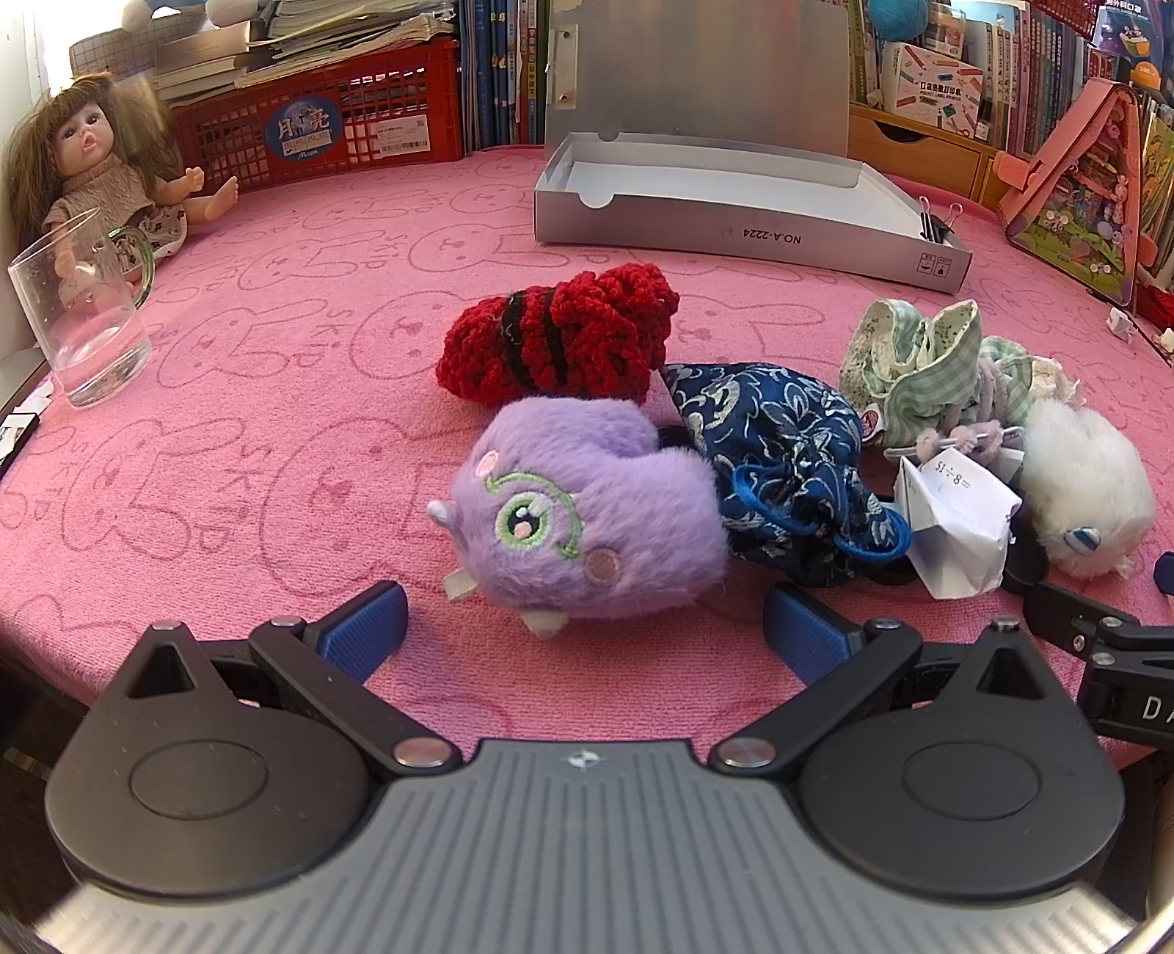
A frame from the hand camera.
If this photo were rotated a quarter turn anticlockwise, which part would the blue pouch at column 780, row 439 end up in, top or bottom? Top
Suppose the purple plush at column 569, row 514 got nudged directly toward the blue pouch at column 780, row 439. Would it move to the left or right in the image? Right
